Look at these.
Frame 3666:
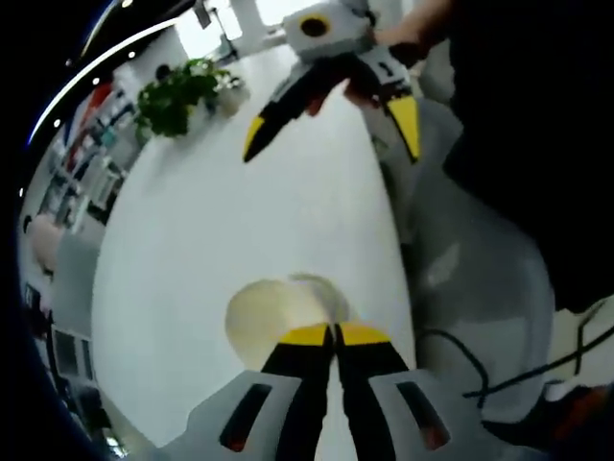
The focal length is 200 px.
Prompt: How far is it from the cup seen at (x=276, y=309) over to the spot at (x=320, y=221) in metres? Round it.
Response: Roughly 0.24 m.

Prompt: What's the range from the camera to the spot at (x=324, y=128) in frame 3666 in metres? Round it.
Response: Roughly 0.44 m.

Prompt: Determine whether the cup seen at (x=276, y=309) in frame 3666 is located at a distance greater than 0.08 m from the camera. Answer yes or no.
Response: Yes.

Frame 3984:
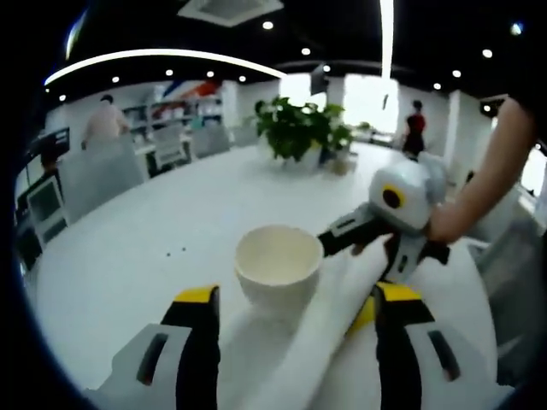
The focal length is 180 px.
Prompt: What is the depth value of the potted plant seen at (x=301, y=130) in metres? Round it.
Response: Roughly 0.59 m.

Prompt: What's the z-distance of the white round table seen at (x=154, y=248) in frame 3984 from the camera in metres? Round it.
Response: Roughly 0.29 m.

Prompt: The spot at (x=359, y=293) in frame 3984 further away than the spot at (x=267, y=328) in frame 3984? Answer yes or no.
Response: Yes.

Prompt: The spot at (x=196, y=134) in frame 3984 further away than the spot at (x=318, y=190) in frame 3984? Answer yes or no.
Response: Yes.

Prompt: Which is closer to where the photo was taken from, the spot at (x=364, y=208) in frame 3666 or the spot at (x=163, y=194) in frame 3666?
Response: The spot at (x=364, y=208) in frame 3666.

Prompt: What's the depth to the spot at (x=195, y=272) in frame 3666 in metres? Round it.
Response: Roughly 0.34 m.

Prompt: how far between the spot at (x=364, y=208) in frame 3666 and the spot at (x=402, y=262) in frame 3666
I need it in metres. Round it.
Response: Roughly 0.11 m.

